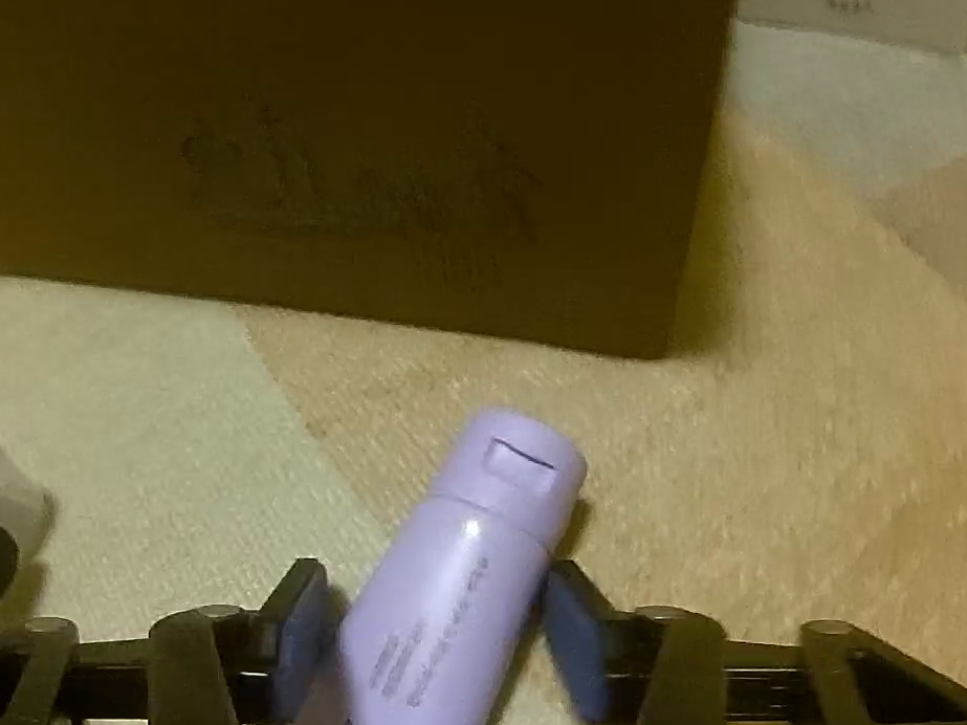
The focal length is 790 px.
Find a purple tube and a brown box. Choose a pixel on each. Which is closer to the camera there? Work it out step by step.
Purple tube: pixel (392, 718), depth ≈ 12.3 cm
Brown box: pixel (444, 112), depth ≈ 15.0 cm
Compare the depths: 12.3 < 15.0
Answer: purple tube
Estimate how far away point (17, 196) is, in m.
0.203
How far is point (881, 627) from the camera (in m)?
0.149
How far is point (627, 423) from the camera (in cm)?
18.7
